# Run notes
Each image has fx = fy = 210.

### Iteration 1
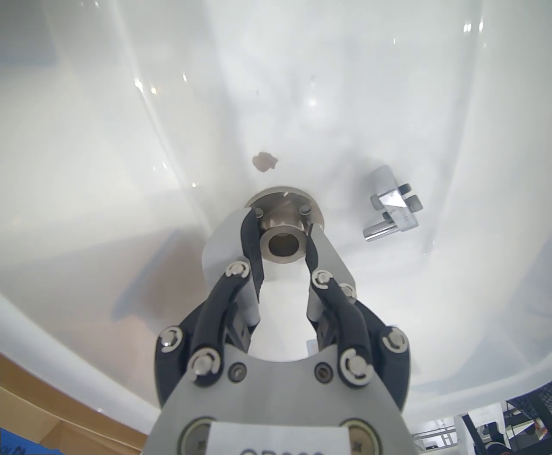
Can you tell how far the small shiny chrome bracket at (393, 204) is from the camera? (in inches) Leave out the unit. 4.7

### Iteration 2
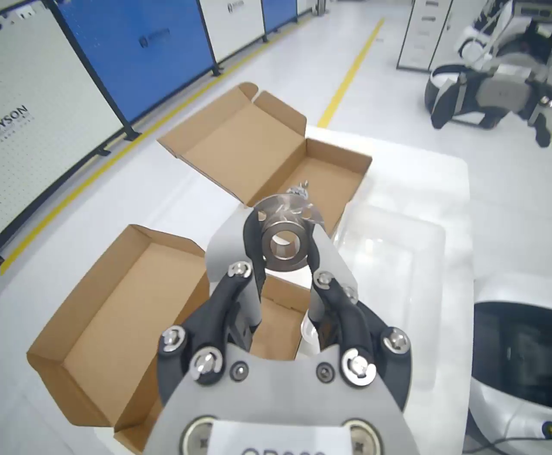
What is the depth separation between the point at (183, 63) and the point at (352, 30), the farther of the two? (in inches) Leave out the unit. 39.2

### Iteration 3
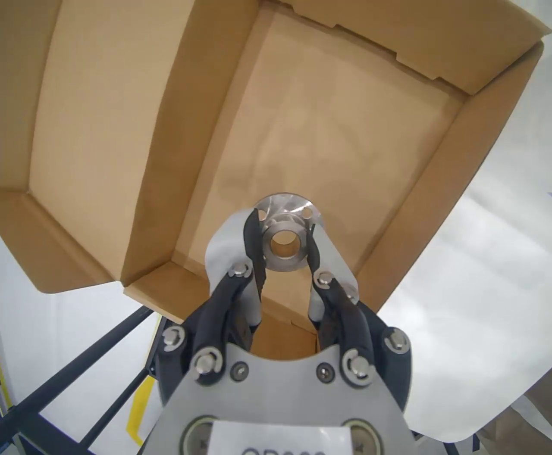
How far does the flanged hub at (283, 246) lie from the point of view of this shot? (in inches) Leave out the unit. 5.7
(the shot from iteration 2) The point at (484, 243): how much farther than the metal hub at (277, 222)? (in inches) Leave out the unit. 36.3
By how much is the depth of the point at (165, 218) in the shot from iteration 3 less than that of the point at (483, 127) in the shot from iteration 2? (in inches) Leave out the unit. 52.3
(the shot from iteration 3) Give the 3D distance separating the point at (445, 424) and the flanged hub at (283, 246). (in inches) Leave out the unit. 14.9
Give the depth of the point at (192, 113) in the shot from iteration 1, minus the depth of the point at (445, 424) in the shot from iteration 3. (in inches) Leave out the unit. -6.2
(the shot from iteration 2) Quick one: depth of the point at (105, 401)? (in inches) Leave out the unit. 11.8
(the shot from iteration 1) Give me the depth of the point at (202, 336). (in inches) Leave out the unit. 2.7
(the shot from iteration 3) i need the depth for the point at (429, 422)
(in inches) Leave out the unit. 10.3
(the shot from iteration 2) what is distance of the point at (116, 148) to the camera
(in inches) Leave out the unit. 66.6
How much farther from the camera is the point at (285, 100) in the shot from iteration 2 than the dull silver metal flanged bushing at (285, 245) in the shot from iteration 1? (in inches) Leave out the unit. 71.2
